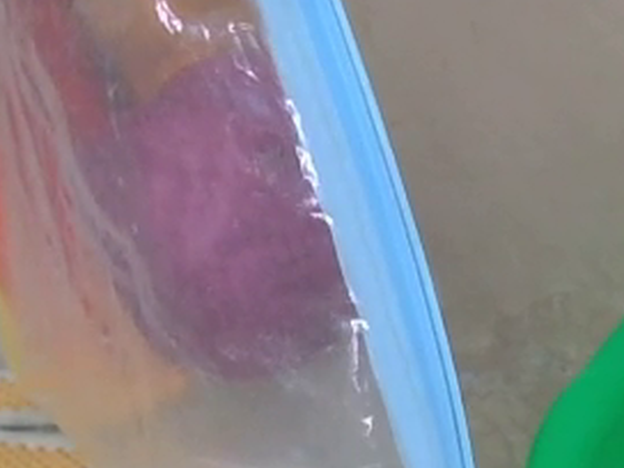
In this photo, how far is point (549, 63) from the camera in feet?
1.573

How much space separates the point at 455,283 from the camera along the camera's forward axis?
1.282 ft

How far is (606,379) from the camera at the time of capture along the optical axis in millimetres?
253

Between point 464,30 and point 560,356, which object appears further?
point 464,30

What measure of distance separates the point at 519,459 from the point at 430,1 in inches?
10.93

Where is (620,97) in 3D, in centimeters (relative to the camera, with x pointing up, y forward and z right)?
(7.2, 46.3, 16.1)

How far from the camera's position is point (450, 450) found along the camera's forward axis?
0.310 feet

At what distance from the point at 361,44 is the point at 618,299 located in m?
0.197

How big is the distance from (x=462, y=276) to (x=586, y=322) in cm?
5.7

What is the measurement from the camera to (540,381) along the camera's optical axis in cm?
35.8

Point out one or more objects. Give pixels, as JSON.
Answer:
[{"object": "zipper", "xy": [375, 264]}]

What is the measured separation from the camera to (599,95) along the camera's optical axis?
464 mm

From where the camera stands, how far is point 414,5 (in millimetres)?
508

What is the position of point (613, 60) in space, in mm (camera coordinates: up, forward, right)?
(94, 481, 163)

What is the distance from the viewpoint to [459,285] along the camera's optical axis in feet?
1.278

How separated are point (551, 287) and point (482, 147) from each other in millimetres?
87

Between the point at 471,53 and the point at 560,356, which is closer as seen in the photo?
the point at 560,356
